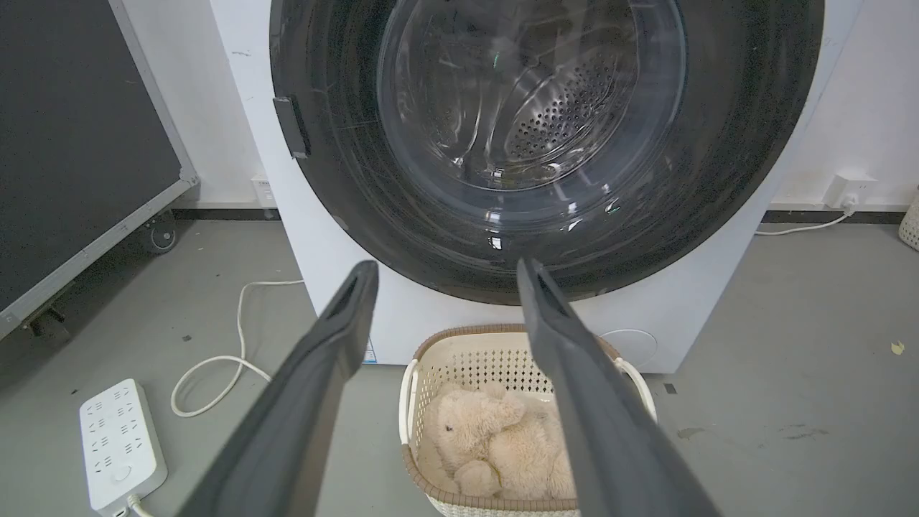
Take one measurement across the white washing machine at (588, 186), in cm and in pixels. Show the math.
True size ≈ 59.5 cm
Edges: (271, 186), (777, 186)
Size in pixels = 777 − 271 = 506 px
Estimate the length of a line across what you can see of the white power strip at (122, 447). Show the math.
True size ≈ 11.5 cm
Edges: (85, 459), (156, 438)
Size in pixels = √((156 − 85)² + (459 − 438)²) = 74 px
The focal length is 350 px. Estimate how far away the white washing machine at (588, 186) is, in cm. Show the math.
Depth = focal length × true size / size in pixels = 350 × 59.5 / 506 = 41.2 cm
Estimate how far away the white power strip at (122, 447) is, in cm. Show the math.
Depth = focal length × true size / size in pixels = 350 × 11.5 / 74 = 54.4 cm
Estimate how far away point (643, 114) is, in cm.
37.8
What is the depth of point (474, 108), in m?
0.400
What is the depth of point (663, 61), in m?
0.340
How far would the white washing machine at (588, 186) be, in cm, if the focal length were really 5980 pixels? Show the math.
Depth = focal length × true size / size in pixels = 5980 × 59.5 / 506 = 703.2 cm
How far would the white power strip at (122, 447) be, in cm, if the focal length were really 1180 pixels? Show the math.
Depth = focal length × true size / size in pixels = 1180 × 11.5 / 74 = 183.4 cm
